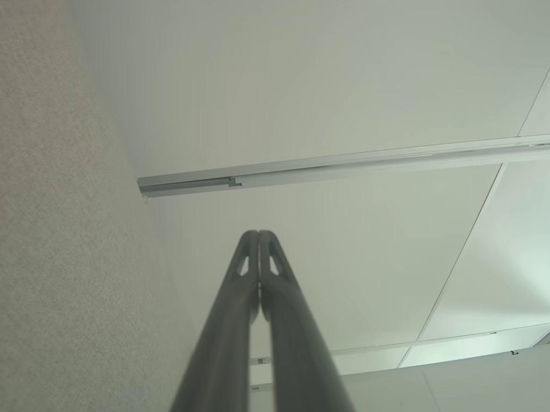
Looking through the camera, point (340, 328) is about 117.2 cm away.
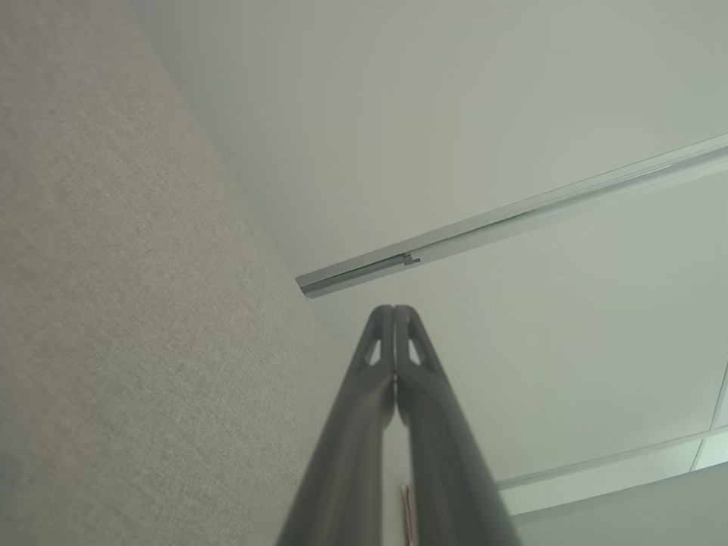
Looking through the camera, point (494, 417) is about 103.1 cm away.
